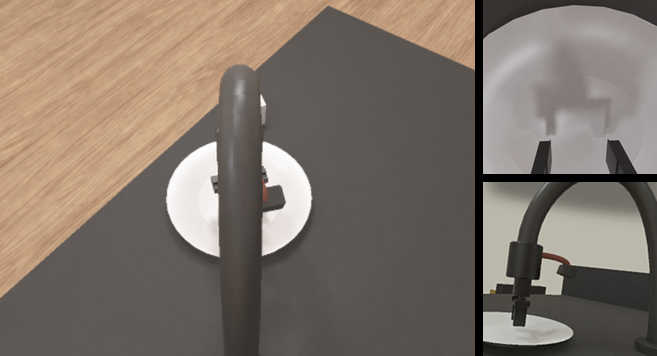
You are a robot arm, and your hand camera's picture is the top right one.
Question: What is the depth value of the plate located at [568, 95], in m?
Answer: ~0.136 meters.

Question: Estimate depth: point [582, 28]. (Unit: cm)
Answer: ~10.7 centimeters.

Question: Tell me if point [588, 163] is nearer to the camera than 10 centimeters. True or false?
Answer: False.

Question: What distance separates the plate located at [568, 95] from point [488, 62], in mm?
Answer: ~74 millimeters.

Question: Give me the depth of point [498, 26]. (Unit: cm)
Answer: ~12.0 centimeters.

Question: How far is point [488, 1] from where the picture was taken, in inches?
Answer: ~4.5 inches.

